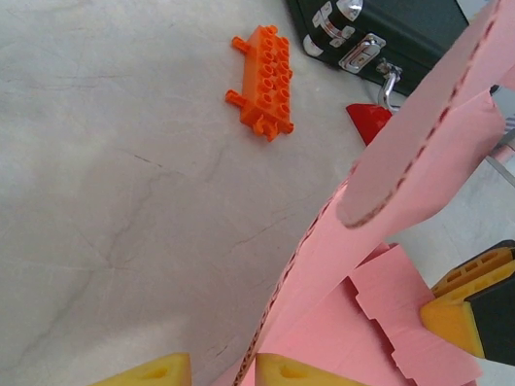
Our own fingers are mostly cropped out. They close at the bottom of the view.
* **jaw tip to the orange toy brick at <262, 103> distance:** 216 mm
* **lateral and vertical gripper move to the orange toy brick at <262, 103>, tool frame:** right: 30 mm / up: 35 mm
